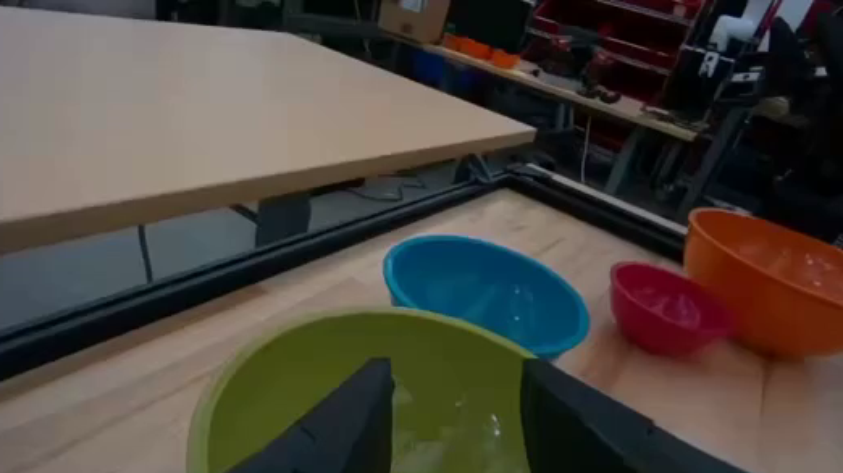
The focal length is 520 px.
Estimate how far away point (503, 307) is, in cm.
43.2
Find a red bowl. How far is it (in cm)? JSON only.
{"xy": [677, 304], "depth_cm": 51.2}
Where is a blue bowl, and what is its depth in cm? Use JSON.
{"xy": [461, 276], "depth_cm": 43.6}
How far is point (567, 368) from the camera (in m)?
0.433
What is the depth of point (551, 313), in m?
0.402
